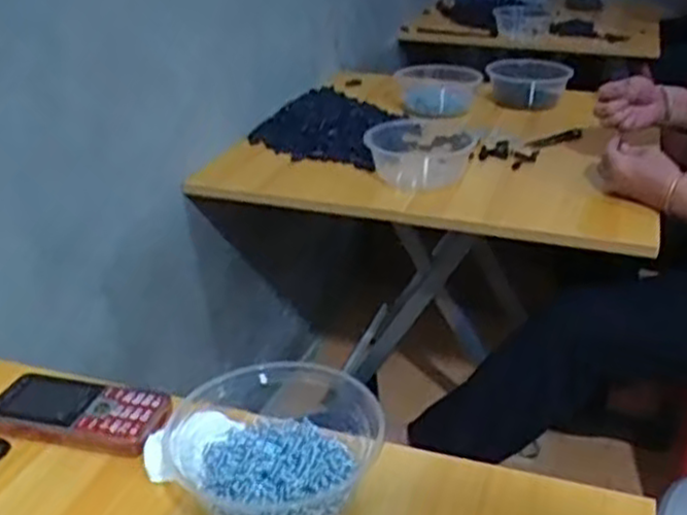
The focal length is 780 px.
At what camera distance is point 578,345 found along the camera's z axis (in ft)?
3.396

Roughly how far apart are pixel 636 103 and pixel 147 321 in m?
0.696

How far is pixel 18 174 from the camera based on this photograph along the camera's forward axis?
2.497 feet

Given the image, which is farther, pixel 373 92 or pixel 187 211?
pixel 373 92

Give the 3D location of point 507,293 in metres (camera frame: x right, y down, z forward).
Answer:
(0.310, 0.067, 1.454)

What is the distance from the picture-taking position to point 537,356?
1.125 metres

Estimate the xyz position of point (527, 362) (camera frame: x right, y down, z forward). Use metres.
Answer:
(0.274, 0.155, 1.140)

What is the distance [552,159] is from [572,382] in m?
0.351

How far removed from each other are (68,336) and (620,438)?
896 mm

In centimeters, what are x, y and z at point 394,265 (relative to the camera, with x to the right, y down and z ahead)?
(10.9, 1.6, 163.1)

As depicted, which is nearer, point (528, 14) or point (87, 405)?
point (87, 405)

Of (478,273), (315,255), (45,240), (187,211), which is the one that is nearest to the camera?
(45,240)

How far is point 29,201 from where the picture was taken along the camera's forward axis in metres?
0.781

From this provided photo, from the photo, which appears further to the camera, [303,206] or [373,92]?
[373,92]

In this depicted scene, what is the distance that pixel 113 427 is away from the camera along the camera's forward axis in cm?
56.7

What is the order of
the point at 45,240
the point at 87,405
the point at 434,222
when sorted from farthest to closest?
the point at 434,222 → the point at 45,240 → the point at 87,405

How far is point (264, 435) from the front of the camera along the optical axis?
0.552m

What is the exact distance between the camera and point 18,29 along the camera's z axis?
2.413 ft

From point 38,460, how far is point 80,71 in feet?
1.435

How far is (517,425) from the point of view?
1281mm

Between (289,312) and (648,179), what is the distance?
70.4 cm

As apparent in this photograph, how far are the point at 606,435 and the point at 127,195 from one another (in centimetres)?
85.9

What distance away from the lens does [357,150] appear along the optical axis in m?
1.127
